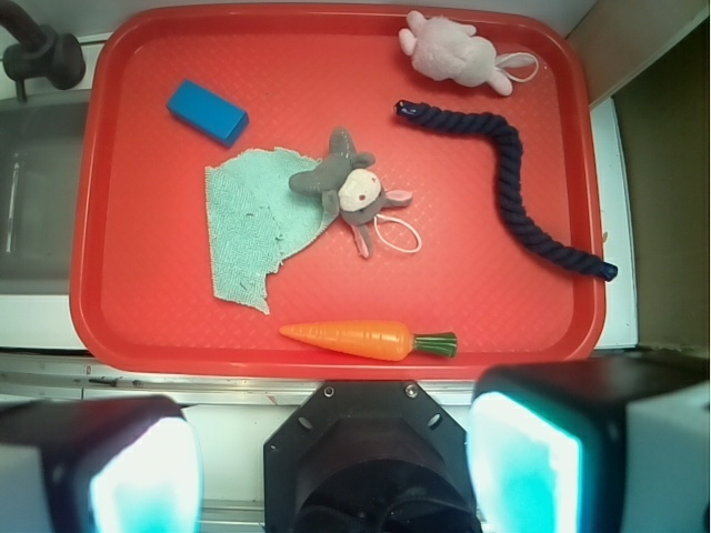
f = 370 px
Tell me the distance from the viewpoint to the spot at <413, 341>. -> Around 25.3 cm.
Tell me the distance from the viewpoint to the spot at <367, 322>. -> Around 25.8 cm.
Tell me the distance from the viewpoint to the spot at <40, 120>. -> Around 29.2 cm.
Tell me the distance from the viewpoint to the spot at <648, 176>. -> Around 26.7 cm.
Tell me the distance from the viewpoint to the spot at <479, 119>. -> Around 26.7 cm.
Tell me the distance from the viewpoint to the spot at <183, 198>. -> Around 27.4 cm.
